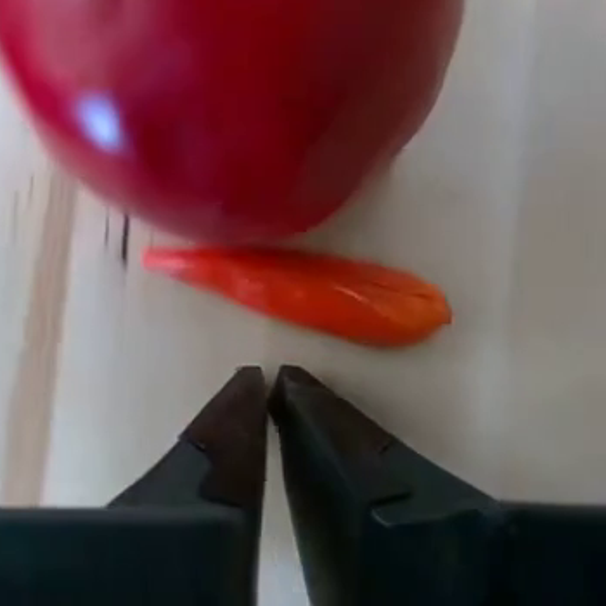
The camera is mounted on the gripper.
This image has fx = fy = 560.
| closer to fingertips, the red tomato at <225, 96> vs the carrot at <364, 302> | the carrot |
